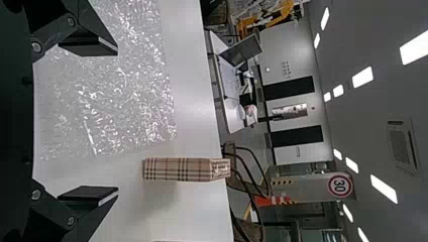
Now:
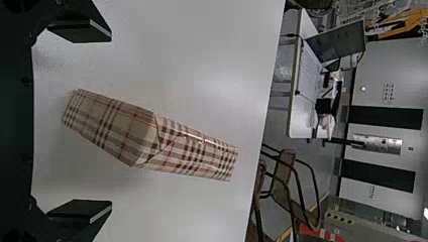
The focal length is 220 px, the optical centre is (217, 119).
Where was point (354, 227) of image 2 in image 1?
[294, 184]
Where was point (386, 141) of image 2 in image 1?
[295, 108]
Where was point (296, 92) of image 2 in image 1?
[224, 97]
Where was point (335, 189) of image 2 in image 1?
[272, 159]
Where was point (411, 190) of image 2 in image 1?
[322, 139]
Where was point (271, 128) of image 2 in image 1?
hidden
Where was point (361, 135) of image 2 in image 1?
[278, 108]
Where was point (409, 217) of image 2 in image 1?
[326, 160]
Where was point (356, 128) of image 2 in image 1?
[272, 104]
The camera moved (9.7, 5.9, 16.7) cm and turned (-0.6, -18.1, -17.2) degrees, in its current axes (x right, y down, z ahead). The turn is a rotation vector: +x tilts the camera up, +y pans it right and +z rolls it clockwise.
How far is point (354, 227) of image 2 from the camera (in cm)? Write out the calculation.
In image 1: (294, 184)
Lens distortion: small
With the camera's turn undone = (294, 184) rotated by (0.6, 18.1, 17.2) degrees = (355, 227)
Disparity in x = 355 - 354 = 1 px, too small to triangulate
Depth ≈ 641.2 cm
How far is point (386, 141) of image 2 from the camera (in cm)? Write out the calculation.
In image 1: (295, 108)
Lens distortion: small
With the camera's turn undone = (295, 108) rotated by (0.6, 18.1, 17.2) degrees = (386, 143)
Disparity in y = 143 - 141 = 2 px, too small to triangulate
Depth ≈ 813.0 cm
